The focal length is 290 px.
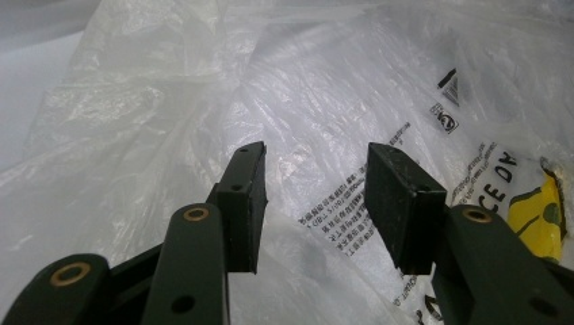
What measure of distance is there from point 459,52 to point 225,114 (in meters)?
0.213

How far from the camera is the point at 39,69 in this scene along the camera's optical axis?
0.409 feet

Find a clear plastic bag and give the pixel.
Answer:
[325, 102]

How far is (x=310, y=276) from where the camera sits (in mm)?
126

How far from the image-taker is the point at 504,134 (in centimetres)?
22.1

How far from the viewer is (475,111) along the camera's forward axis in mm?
221

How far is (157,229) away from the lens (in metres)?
0.119

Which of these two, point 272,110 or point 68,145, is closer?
point 68,145

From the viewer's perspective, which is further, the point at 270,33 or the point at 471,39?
the point at 471,39

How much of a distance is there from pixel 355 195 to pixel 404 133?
2.41 inches

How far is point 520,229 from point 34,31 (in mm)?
267

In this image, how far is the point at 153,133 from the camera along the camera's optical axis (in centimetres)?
13.2

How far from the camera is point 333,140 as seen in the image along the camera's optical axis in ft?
0.537

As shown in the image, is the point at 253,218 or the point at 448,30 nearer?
the point at 253,218

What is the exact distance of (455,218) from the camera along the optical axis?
0.068 metres

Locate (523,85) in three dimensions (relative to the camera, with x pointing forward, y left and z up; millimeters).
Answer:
(248, -201, 65)

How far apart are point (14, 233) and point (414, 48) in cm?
25.6

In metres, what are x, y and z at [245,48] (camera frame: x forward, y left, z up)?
(0.166, 0.023, 0.065)
